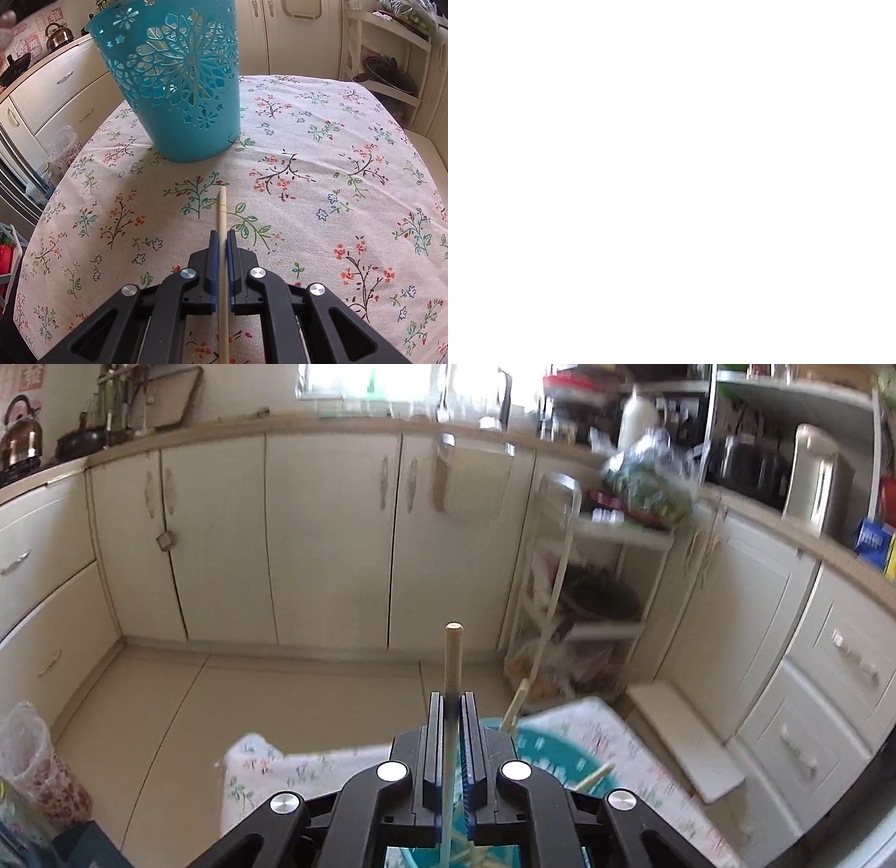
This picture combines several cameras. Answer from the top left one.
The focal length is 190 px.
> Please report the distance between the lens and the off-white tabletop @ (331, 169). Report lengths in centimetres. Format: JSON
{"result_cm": 15.0}
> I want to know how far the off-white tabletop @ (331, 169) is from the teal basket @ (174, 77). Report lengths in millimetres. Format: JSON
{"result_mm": 148}
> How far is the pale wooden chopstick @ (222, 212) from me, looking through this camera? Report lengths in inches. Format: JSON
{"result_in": 5.3}
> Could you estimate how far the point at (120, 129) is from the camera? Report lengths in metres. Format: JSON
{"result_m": 0.260}
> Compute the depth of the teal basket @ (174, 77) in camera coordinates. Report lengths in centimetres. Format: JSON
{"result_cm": 11.2}
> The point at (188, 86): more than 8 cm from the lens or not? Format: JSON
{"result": true}
